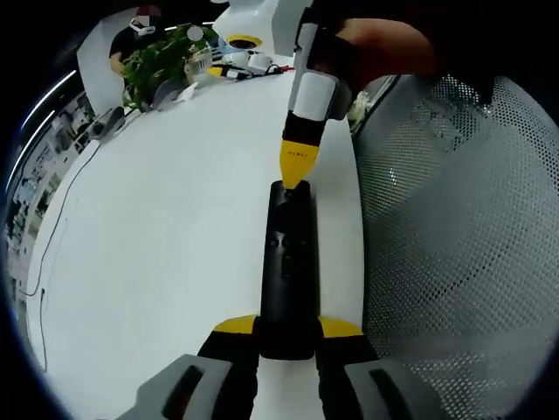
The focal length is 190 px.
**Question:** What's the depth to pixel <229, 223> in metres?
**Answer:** 0.164

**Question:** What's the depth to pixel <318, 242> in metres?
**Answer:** 0.152

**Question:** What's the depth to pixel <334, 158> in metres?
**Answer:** 0.207

